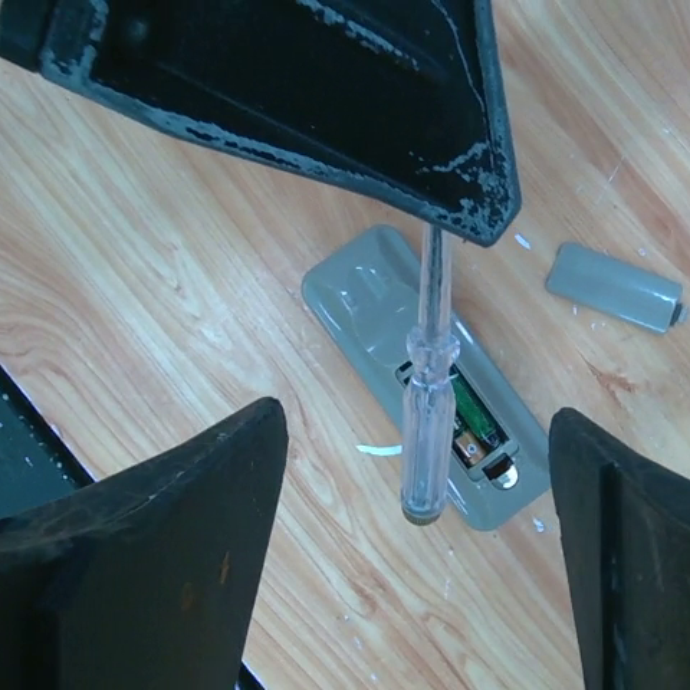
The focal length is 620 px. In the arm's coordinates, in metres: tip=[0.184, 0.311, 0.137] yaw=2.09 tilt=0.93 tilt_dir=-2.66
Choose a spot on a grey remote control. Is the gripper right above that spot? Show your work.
Grey remote control: pixel (361, 299)
Where the gripper would land: (414, 398)
Error right in the image ≈ -0.022 m
Error up in the image ≈ 0.040 m
Image right, in the arm's axes = (cos(yaw), sin(yaw)) = (cos(2.09), sin(2.09)) = (-0.496, 0.868)
Image up, in the arm's axes = (-sin(yaw), cos(yaw)) = (-0.868, -0.496)
Move = error right × image right + error up × image up = -0.022 × (-0.496, 0.868) + 0.040 × (-0.868, -0.496) = (-0.024, -0.039) m
Goal = tip + move = (0.184, 0.311) + (-0.024, -0.039) = (0.160, 0.272) m
Distance to move = √((-0.024)² + (-0.039)²) = 0.046 m
Lined up (within 0.02 m)? 0.046 ≥ 0.02, so no
